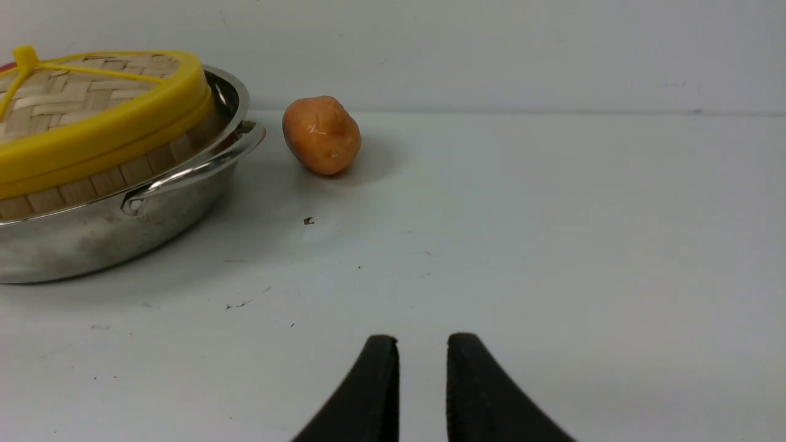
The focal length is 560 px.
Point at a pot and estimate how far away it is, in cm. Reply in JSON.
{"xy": [66, 243], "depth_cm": 34.5}
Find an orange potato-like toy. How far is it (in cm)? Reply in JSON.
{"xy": [323, 140], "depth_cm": 44.5}
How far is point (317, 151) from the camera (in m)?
0.45
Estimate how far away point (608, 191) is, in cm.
44.1
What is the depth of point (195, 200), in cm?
39.5
